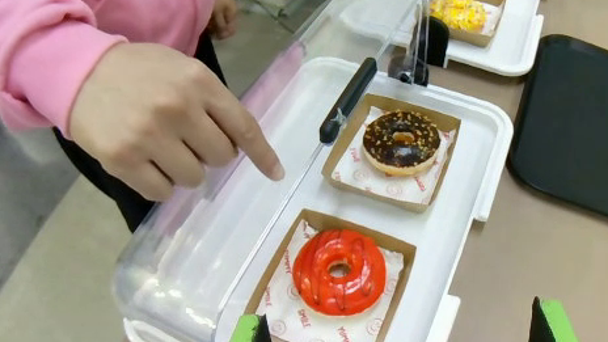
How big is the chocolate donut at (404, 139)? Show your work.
Physical size ≈ 9.3 cm
Edge pixels: (363, 142), (439, 142)
Size in the image = 439 − 363 = 76 px
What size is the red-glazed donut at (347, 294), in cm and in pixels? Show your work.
Physical size ≈ 9.1 cm
Edge pixels: (292, 272), (384, 272)
Size in the image = 384 − 292 = 92 px
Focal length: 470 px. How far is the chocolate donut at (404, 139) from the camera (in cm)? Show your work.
Distance from the camera = focal length × physical size / size in the image = 470 × 9.3 / 76 = 57.5 cm
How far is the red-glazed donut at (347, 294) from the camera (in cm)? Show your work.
Distance from the camera = focal length × physical size / size in the image = 470 × 9.1 / 92 = 46.5 cm
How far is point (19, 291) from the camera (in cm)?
139.5
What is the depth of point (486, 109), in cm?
60.7
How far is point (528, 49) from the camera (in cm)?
69.0
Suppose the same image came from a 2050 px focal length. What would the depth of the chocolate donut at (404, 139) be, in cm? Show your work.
Distance from the camera = focal length × physical size / size in the image = 2050 × 9.3 / 76 = 250.9 cm
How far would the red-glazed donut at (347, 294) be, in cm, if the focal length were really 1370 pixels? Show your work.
Distance from the camera = focal length × physical size / size in the image = 1370 × 9.1 / 92 = 135.5 cm
